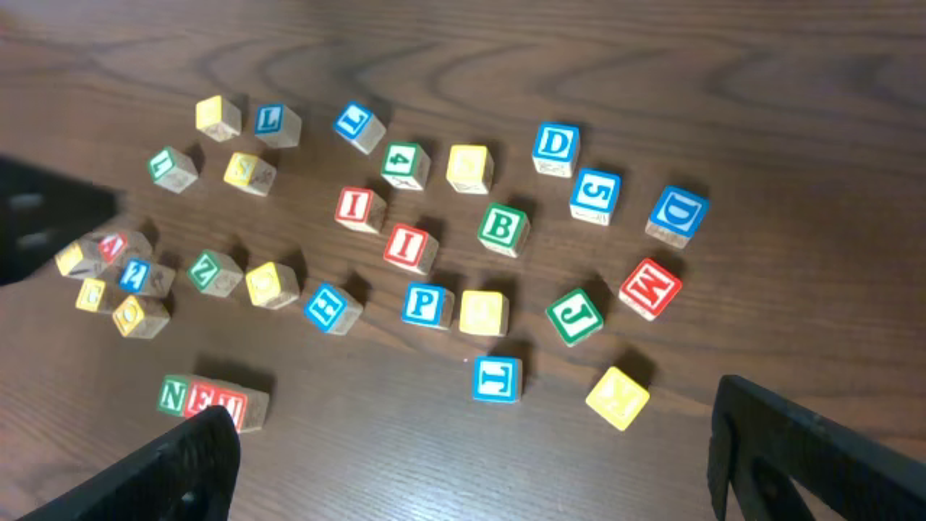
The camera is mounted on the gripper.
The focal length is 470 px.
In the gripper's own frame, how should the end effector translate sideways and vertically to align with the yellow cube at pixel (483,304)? Move 17 millimeters right and 103 millimeters down.
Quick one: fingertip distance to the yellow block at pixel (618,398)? It measures 242 millimeters.
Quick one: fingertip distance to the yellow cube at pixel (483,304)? It measures 252 millimeters.
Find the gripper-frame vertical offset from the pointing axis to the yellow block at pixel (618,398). Shift 139 millimeters down.
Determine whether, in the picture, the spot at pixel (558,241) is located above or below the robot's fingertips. The spot at pixel (558,241) appears above the robot's fingertips in the picture.
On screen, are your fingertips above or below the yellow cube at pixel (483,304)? In the picture, the fingertips are below the yellow cube at pixel (483,304).
